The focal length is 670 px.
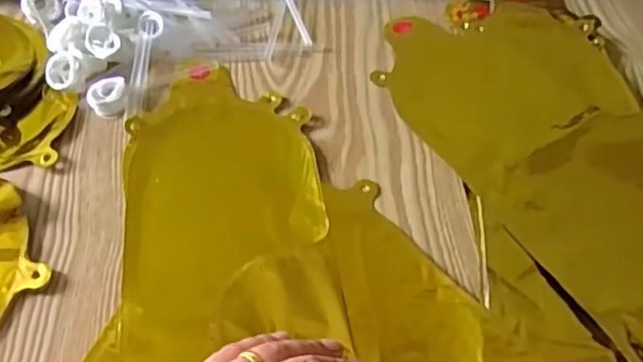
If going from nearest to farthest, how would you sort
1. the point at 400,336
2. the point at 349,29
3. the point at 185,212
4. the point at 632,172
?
the point at 400,336, the point at 185,212, the point at 632,172, the point at 349,29

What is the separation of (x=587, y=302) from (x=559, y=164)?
0.332ft

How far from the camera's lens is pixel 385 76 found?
0.505m

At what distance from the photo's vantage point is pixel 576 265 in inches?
16.28

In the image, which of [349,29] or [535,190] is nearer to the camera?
[535,190]

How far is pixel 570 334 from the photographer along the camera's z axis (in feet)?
1.237

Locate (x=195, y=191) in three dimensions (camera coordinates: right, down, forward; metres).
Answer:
(-0.080, 0.006, 0.424)

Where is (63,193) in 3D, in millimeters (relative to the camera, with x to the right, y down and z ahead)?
(-162, 8, 416)

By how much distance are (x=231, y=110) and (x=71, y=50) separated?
12.2cm

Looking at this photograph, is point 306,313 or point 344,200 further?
point 344,200

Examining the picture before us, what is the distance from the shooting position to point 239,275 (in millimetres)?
388

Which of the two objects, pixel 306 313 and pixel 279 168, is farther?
pixel 279 168

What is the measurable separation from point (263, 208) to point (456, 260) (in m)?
0.123

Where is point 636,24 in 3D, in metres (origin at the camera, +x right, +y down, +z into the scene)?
(0.263, -0.131, 0.569)

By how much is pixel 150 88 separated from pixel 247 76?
0.071 meters

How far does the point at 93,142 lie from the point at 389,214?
0.201 m

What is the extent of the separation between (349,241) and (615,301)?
15.8 cm

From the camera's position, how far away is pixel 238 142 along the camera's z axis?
449 mm

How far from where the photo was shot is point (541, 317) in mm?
383

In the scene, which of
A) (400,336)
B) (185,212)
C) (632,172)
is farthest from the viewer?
(632,172)

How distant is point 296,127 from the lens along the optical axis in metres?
0.460

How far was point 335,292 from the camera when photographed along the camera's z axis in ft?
1.268

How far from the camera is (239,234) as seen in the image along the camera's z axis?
0.409 meters
